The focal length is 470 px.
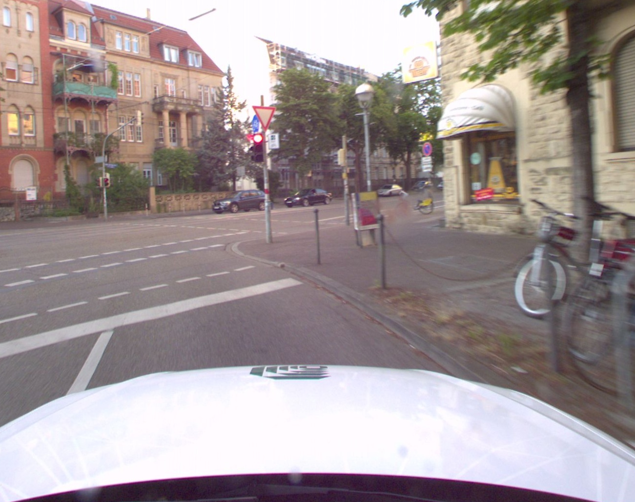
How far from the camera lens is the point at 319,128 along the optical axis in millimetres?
43232

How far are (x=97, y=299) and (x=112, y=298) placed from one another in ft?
0.69

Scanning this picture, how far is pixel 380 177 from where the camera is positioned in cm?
7676

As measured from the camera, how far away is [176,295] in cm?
707

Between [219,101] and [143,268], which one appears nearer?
[143,268]

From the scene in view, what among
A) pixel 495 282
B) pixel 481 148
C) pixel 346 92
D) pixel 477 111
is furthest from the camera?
pixel 346 92

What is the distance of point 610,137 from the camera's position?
8.76 metres

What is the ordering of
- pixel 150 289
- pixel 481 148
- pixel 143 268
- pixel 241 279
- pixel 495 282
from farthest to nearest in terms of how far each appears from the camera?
pixel 481 148 > pixel 143 268 > pixel 241 279 > pixel 150 289 > pixel 495 282

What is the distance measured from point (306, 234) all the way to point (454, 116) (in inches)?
249

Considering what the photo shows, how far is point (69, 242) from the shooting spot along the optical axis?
50.9 ft

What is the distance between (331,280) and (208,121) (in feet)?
129

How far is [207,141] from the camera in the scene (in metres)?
47.0

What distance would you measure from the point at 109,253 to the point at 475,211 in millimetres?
9537

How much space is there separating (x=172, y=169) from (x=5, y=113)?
40.7ft

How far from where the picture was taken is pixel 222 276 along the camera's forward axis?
28.2 ft

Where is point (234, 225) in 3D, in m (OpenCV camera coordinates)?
(-3.76, -1.14, 20.87)

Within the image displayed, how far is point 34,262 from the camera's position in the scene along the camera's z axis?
11447 millimetres

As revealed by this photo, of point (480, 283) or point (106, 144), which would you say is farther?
point (106, 144)

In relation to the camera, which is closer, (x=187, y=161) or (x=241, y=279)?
(x=241, y=279)

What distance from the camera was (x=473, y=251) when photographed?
30.7ft

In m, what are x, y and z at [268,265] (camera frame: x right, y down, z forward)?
(-1.03, 0.27, 9.64)

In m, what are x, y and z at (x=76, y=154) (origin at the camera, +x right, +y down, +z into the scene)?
(-19.34, -7.53, 35.86)

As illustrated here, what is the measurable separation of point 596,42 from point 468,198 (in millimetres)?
7412
